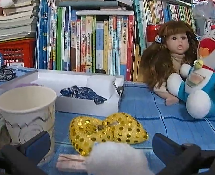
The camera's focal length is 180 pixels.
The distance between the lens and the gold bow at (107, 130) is 24.5 centimetres.
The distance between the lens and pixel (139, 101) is 43.4 centimetres.
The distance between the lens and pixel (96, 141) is 22.2 centimetres.
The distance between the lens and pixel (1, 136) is 20.2 centimetres.
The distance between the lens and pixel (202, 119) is 34.8 centimetres.
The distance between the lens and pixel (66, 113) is 35.1 centimetres.
